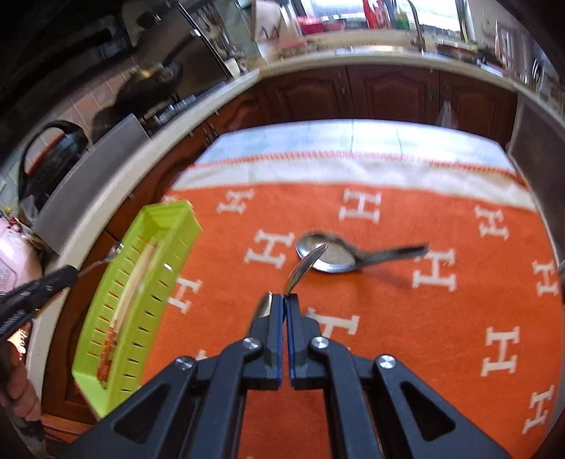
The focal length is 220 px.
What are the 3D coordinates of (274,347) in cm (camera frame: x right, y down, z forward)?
(-0.3, 4.0, 7.7)

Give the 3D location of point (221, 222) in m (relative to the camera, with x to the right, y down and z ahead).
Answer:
(-0.083, -0.028, 0.285)

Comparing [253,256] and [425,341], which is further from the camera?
[253,256]

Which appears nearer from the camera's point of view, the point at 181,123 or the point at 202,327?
the point at 202,327

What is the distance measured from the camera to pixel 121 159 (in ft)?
1.183

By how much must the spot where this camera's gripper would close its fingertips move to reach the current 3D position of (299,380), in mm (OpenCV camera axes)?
(4, 11, -65)

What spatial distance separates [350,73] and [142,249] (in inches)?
33.51

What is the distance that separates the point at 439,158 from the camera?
248 millimetres

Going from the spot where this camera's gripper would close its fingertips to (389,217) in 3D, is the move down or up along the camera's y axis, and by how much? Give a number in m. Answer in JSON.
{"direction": "up", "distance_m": 0.064}

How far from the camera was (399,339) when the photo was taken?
143 mm

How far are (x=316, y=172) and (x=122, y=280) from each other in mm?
333

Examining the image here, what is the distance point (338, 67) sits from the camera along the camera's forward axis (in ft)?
1.920

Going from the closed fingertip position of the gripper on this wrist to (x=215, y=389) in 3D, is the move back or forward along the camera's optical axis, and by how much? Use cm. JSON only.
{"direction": "back", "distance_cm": 7.7}

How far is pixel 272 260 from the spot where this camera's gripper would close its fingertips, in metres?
0.098

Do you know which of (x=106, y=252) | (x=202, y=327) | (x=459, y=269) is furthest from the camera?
(x=106, y=252)

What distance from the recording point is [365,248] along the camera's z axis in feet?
0.659

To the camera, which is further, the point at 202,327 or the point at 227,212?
the point at 227,212

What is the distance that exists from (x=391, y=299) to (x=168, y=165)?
530 mm

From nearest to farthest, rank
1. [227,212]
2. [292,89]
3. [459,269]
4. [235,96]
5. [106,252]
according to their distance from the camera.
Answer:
1. [459,269]
2. [227,212]
3. [106,252]
4. [235,96]
5. [292,89]

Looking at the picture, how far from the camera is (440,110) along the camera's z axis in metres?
0.547

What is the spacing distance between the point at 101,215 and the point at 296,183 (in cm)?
36.5

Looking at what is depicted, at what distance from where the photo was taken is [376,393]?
0.057 meters

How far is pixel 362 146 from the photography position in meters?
0.309

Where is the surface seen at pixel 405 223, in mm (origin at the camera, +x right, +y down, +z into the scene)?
(130, -21, 202)

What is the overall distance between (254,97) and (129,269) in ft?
2.496

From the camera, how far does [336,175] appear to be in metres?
0.275

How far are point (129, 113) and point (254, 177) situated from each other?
0.619 m
